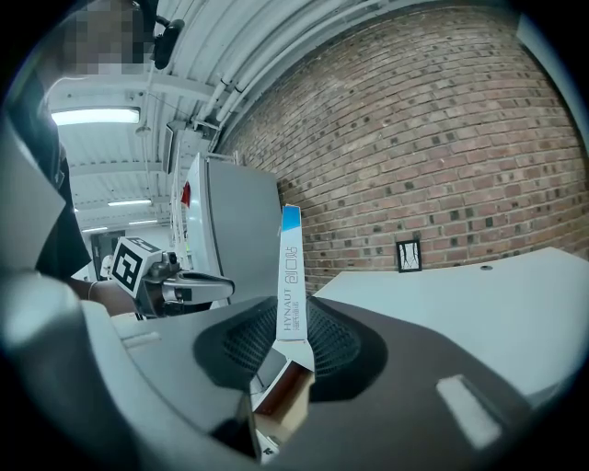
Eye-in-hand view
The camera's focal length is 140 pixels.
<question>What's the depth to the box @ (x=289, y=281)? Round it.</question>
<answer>11 centimetres from the camera.</answer>
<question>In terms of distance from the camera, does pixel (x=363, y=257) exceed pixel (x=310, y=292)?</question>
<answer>No.</answer>
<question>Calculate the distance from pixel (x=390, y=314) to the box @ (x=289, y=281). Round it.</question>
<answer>Around 42 centimetres, point to point.</answer>
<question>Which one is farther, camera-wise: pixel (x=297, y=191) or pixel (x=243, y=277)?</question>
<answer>That would be pixel (x=297, y=191).</answer>
